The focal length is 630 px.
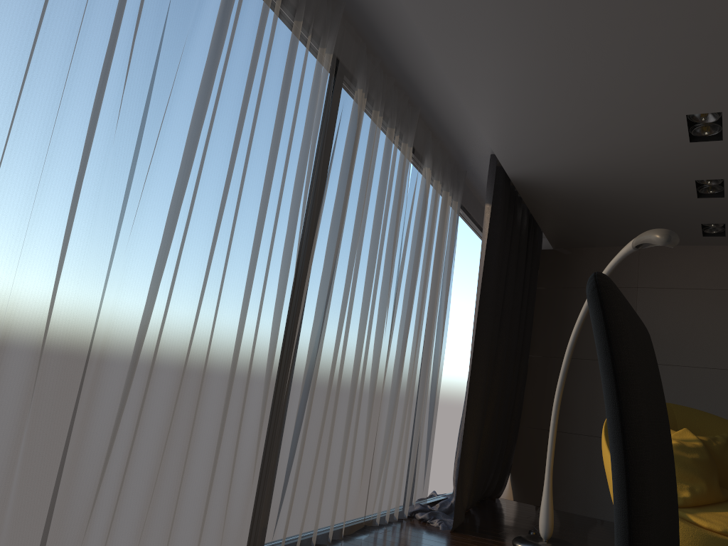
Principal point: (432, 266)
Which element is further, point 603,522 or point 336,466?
point 603,522

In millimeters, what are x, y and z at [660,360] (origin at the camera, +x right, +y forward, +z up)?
(2029, 5585, -833)

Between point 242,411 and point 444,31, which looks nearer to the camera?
point 242,411

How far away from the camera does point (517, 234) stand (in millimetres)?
5405

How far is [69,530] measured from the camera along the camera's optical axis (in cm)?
185

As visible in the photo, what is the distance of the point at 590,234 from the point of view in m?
5.77

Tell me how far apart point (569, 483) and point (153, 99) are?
4.95 meters

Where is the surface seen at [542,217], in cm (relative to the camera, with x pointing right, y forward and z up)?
(96, 546, 43)

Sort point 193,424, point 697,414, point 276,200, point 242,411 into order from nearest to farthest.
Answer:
point 193,424 → point 242,411 → point 276,200 → point 697,414

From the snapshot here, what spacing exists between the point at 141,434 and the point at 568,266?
15.7 feet

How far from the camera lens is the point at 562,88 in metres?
3.32

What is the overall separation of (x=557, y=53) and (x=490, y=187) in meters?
1.71

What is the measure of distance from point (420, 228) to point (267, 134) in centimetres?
175

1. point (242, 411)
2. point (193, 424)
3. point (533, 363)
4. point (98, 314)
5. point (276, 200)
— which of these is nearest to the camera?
point (98, 314)

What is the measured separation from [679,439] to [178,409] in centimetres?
295

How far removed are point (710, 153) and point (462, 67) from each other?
1.71 metres

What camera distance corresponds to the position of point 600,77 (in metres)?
3.17

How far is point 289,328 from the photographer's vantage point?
2.90 meters

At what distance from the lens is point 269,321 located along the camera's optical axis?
2729 millimetres

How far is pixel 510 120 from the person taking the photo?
3756 millimetres

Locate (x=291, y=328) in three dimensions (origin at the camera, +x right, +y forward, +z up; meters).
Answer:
(-0.66, 2.91, -0.29)

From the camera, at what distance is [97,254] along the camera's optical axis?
190 centimetres

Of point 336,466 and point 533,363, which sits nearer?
point 336,466
